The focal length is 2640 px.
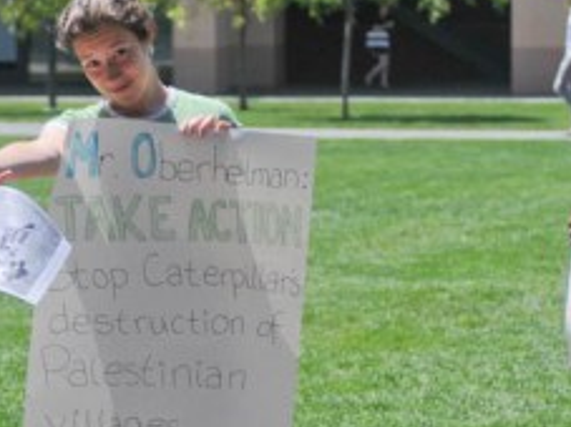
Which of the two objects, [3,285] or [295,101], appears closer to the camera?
[3,285]

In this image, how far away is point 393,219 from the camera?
2062 cm

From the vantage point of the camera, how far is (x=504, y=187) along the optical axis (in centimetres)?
2355

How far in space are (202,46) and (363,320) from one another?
33.6 m

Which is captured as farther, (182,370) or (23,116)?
(23,116)

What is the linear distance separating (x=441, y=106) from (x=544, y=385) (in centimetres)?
2932

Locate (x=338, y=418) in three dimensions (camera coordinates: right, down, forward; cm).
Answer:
(24, 91, 1175)

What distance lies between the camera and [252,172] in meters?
6.23

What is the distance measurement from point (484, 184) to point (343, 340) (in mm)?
9891

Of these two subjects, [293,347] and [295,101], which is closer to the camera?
[293,347]

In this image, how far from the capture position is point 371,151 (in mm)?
28821

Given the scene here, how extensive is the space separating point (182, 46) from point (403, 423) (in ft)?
121

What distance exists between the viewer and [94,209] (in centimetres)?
628

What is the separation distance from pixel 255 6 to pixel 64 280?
1310 inches

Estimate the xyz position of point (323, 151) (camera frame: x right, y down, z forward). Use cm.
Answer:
(41, -66, 2848)

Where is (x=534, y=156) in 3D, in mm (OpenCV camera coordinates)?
(2598, -590, 27581)

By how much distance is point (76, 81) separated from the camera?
52.7 metres

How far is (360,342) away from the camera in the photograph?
14.1 metres

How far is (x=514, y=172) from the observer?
1001 inches

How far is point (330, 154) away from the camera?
92.9ft

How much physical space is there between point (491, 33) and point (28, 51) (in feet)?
30.2
